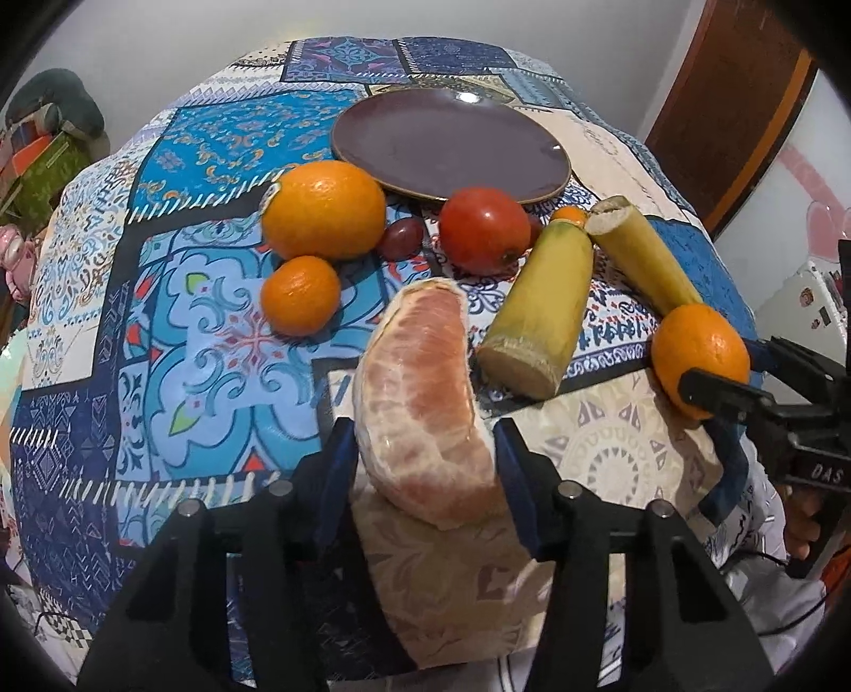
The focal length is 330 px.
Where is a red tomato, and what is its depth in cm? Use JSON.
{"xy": [484, 229], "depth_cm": 14.7}
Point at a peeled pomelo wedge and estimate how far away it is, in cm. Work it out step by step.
Position in the image: (420, 405)
Edges: (355, 420), (473, 398)
Size in the image = √((473 - 355)² + (420 - 398)²) = 120 px
Actual size ≈ 4.2 cm
Distance from the camera = focal length × actual size / size in the image = 330 × 4.2 / 120 = 11.6 cm
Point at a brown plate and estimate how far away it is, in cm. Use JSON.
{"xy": [452, 141], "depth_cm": 24.3}
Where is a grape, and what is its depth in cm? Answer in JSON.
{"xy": [402, 239], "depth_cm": 16.8}
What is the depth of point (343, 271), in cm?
16.6
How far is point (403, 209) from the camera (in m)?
0.194
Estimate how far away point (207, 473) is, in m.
0.102
